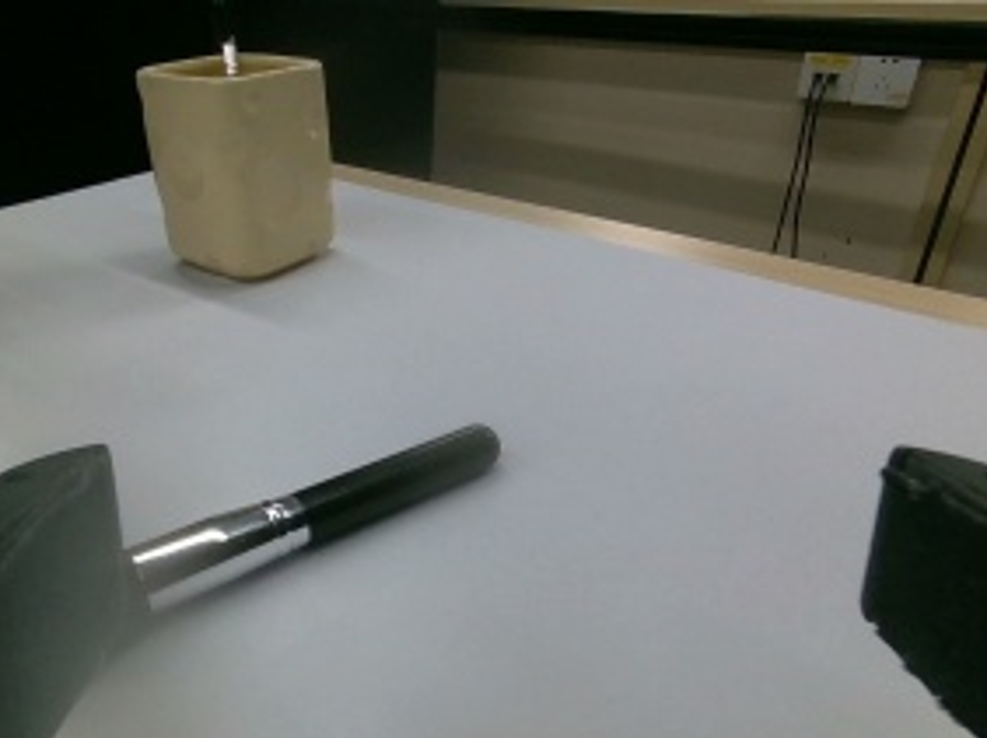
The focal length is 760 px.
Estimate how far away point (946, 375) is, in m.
0.320
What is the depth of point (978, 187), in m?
1.206
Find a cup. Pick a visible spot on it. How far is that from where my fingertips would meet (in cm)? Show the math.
Where the fingertips would meet: pixel (482, 462), depth ≈ 11.2 cm
Cup: pixel (236, 127), depth ≈ 38.4 cm
Ahead = object depth - fingertip depth = 38.4 - 11.2 = 27.2 cm
Right of the fingertips ≈ -10.3 cm
Down from the fingertips ≈ -15.4 cm
Straight-line distance = √(ahead² + right² + down²) = √(27.2² + (-10.3)² + (-15.4)²) = 32.9 cm
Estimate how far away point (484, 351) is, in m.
0.351
